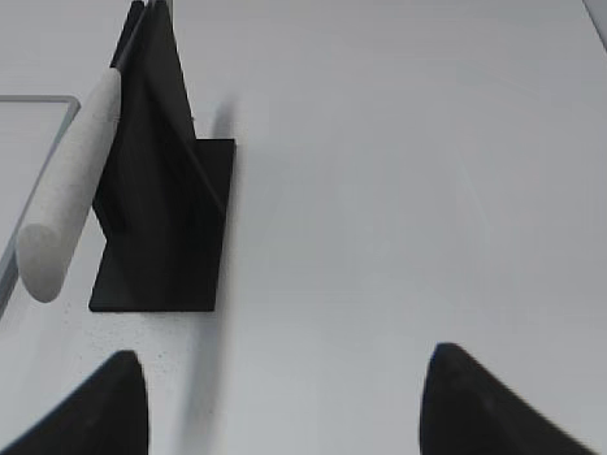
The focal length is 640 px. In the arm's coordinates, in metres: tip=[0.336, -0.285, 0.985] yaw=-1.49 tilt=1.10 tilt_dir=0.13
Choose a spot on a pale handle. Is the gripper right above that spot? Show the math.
Pale handle: at (68, 185)
Spot straight below the gripper: below the picture
Error right in the picture ≈ -0.093 m
Error up in the picture ≈ 0.133 m
Picture right, in the arm's axes = (cos(yaw), sin(yaw)) = (cos(-1.49), sin(-1.49)) = (0.081, -0.997)
Picture up, in the arm's axes = (-sin(yaw), cos(yaw)) = (0.997, 0.081)
Move = error right × picture right + error up × picture up = -0.093 × (0.081, -0.997) + 0.133 × (0.997, 0.081) = (0.125, 0.103) m
Target = tip + move = (0.336, -0.285) + (0.125, 0.103) = (0.461, -0.182) m
Length of the move = √(0.125² + 0.103²) = 0.162 m
Lined up (within 0.02 m)? 0.162 ≥ 0.02, so no
